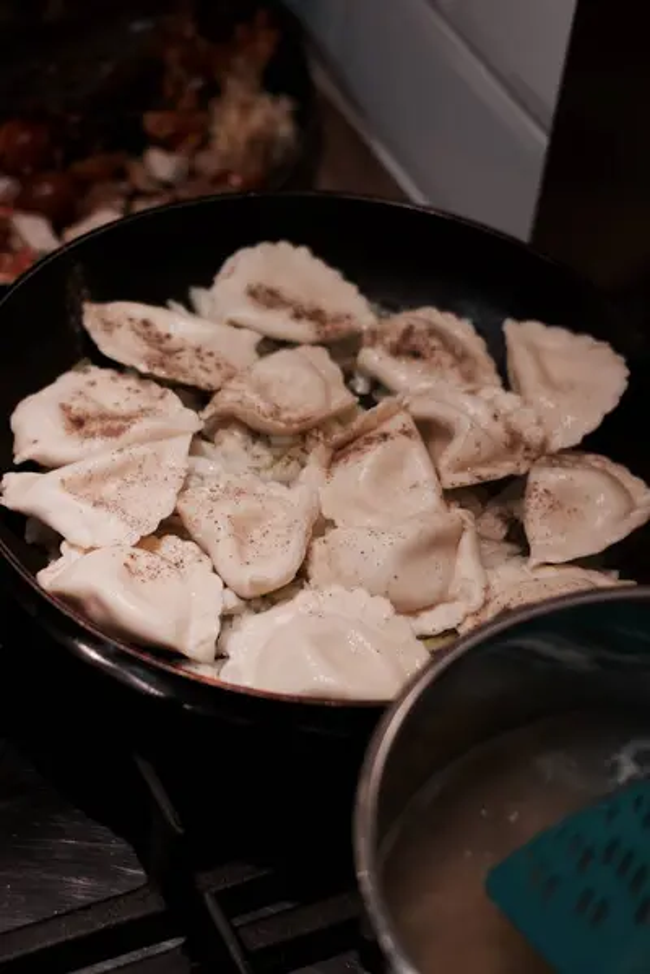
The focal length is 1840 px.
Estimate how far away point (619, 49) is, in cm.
82.0
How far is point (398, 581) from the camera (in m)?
0.73
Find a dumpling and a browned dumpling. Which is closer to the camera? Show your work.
Dumpling: at (324, 648), depth ≈ 69.8 cm
Browned dumpling: at (169, 343), depth ≈ 82.8 cm
Depths: 69.8 < 82.8
Answer: dumpling
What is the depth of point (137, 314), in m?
0.83
